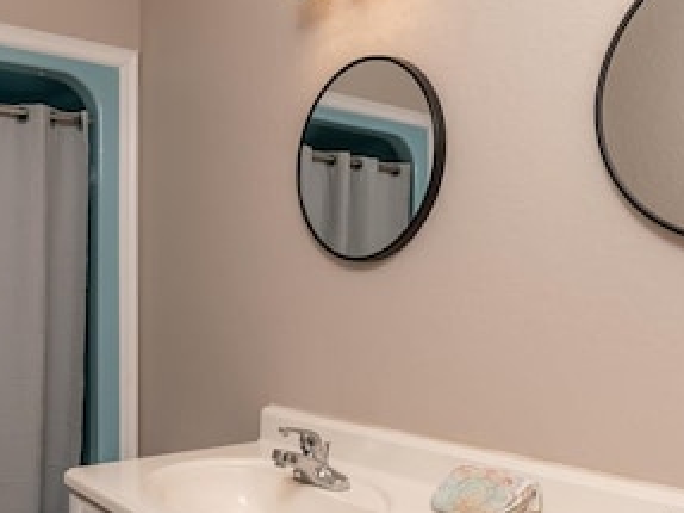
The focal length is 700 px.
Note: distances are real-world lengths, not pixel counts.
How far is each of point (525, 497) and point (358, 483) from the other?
362 mm

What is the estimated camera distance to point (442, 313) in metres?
1.37

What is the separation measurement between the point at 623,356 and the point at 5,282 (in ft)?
6.06

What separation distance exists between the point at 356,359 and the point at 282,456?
263 mm

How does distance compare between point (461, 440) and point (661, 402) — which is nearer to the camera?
point (661, 402)

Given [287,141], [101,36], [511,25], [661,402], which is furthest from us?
[101,36]

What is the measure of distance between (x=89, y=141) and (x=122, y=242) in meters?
0.39

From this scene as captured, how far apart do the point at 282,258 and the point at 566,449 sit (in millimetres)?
802

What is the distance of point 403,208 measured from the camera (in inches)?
56.8

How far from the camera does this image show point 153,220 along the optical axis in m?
2.24

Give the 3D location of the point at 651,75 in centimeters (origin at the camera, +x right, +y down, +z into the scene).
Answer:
(44, -27, 111)

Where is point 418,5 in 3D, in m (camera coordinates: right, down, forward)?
(0.14, -0.50, 1.44)

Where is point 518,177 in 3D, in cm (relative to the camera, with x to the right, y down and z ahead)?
(29, -13, 127)

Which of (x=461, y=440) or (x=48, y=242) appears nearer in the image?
(x=461, y=440)

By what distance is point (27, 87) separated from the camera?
2418 millimetres

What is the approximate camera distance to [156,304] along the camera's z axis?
2212 millimetres

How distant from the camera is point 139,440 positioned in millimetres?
2284

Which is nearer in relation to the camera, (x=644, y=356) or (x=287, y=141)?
(x=644, y=356)

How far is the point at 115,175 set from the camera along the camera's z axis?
2281 mm

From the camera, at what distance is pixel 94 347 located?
2.29m

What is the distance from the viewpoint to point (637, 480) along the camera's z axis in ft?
3.64

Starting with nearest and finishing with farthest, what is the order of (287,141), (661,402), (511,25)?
1. (661,402)
2. (511,25)
3. (287,141)

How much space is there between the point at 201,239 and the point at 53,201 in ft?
2.27
